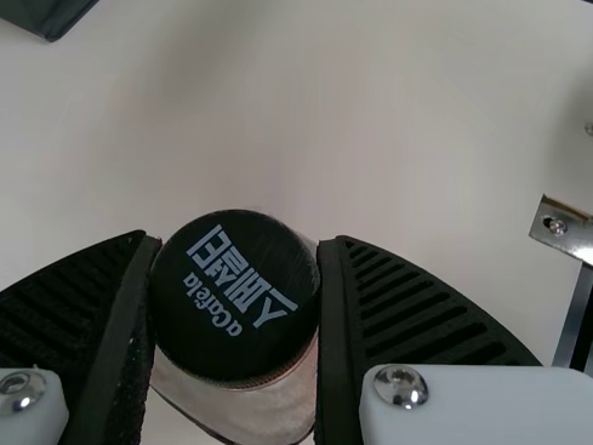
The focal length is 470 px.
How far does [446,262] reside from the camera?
1.110ft

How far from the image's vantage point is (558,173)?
371 mm

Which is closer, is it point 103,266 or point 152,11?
point 103,266

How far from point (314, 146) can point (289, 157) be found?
0.074 feet

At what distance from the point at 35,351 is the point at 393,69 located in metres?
0.38

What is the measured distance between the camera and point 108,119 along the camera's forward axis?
37.4cm

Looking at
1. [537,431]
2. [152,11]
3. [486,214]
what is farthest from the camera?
[152,11]

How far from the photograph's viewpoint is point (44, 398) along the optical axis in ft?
0.21

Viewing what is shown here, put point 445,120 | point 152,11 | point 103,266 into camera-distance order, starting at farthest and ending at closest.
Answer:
point 152,11 → point 445,120 → point 103,266

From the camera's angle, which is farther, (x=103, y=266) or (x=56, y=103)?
(x=56, y=103)

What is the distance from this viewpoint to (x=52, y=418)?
0.07m

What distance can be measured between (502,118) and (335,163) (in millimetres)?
145

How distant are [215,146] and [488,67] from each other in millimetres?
245

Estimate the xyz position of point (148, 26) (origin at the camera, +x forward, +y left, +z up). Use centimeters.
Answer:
(41.5, 13.5, 17.9)

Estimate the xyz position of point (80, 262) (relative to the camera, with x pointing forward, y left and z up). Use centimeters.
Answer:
(10.6, 4.9, -0.9)

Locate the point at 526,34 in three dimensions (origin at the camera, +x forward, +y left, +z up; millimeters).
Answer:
(427, -207, 170)

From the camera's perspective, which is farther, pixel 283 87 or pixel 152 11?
pixel 152 11

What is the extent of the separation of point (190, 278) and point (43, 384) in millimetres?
44

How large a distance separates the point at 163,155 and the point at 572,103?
33.9 centimetres

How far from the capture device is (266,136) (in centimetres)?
37.4

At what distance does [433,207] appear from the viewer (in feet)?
1.17

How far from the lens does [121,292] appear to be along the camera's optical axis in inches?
3.86

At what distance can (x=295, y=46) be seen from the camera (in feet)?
1.35
